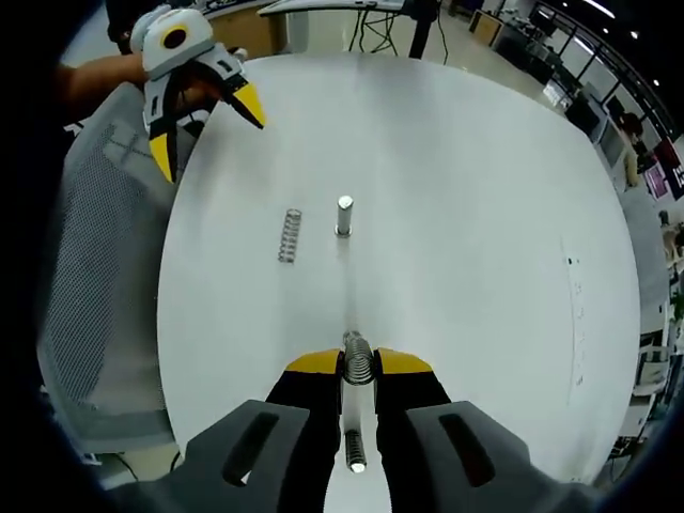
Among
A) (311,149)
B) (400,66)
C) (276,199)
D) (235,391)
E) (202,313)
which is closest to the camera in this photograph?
(235,391)

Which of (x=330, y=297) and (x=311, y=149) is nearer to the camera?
(x=330, y=297)

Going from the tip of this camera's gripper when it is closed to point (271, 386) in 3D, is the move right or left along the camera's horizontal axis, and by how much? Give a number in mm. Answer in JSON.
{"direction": "left", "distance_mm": 77}

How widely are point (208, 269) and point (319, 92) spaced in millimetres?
306

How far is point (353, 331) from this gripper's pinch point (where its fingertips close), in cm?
6.9

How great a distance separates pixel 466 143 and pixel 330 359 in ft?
1.110

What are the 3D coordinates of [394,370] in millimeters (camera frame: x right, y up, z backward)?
(18, -49, -84)

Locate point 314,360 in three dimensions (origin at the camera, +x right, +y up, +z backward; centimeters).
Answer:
(-1.7, -5.0, -9.6)

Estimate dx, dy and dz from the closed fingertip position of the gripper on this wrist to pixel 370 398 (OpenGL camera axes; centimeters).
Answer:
(1.4, -7.2, -5.3)

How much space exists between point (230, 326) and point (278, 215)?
0.123 meters

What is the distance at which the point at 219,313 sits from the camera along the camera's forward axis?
191 millimetres

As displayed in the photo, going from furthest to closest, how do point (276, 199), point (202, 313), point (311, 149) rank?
point (311, 149) > point (276, 199) > point (202, 313)

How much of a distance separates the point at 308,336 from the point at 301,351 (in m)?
0.015

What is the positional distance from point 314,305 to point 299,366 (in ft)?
0.370

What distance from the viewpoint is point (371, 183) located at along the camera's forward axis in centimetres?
24.5

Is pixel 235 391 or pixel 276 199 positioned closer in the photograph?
pixel 235 391

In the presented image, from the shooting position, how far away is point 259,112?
0.525ft

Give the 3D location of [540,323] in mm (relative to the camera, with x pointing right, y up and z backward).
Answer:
(246, -91, -208)

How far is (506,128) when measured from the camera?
1.031 feet

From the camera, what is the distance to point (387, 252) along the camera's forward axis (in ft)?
0.727

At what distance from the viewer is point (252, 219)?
0.223 metres

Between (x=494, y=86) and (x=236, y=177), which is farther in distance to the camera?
(x=494, y=86)

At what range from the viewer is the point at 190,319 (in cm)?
18.6

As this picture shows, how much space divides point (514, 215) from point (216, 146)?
1.396ft

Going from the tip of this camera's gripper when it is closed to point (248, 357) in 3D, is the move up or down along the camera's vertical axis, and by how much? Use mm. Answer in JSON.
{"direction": "down", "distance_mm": 36}

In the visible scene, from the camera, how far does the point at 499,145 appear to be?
0.293m

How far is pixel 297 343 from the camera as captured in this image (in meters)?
0.190
